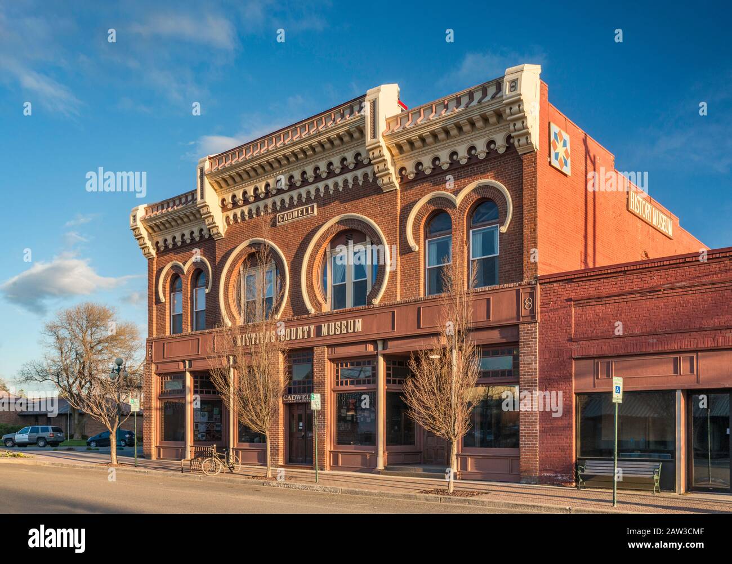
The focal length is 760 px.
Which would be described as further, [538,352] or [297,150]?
[297,150]

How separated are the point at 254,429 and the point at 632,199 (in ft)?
52.5

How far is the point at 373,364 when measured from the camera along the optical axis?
2553 centimetres

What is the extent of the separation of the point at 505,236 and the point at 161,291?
18.7 metres

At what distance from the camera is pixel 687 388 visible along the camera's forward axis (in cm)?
1836

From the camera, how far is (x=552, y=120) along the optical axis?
891 inches

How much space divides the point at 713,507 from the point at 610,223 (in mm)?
12410

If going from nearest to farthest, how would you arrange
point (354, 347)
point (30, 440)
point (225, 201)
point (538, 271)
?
1. point (538, 271)
2. point (354, 347)
3. point (225, 201)
4. point (30, 440)

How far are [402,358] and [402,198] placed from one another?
5.42 metres

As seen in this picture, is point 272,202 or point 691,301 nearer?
point 691,301

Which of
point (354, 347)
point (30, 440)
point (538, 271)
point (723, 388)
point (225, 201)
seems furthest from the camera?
point (30, 440)

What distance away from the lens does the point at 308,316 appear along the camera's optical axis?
2752cm

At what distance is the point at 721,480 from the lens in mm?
17875

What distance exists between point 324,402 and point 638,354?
37.5ft

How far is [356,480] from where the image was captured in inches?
901

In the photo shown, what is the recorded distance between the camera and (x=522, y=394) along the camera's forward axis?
2102cm

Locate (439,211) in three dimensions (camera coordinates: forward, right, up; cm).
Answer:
(2434, 237, 227)

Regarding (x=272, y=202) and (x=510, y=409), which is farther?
(x=272, y=202)

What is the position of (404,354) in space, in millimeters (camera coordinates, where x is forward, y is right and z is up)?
(24875, 1269, -2380)

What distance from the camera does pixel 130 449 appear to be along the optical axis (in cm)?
4922

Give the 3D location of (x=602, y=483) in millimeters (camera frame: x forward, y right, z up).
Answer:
(19188, 5993, -5122)

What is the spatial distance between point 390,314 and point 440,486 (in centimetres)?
623

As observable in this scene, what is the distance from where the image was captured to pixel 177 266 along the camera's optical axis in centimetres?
3441
